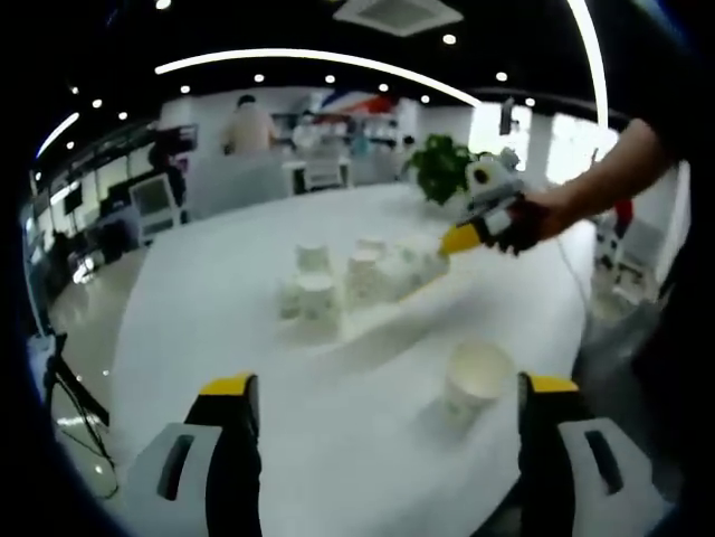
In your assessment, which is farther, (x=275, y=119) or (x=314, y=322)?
(x=275, y=119)

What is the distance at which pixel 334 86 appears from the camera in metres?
4.056

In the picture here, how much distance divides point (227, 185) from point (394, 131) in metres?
5.694

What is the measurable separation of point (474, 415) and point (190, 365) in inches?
14.60

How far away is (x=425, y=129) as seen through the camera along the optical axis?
5.820 m

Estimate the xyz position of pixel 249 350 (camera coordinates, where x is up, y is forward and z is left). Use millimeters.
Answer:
(-106, 287, 189)

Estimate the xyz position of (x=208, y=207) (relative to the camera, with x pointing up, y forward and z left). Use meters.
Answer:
(0.313, 0.843, 0.804)

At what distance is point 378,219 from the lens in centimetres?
78.9

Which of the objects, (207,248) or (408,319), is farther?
(207,248)

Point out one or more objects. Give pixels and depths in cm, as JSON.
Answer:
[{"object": "counter", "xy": [201, 324], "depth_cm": 31.0}]

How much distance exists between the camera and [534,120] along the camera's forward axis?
3.708 meters

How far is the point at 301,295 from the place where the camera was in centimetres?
28.9

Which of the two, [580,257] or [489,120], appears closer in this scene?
[580,257]

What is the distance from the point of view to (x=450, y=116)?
16.825 ft

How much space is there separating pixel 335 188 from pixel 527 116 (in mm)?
4739

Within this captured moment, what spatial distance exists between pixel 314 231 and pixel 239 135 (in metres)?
1.968

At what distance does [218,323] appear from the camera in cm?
32.0

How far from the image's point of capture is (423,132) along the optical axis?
5.881 m
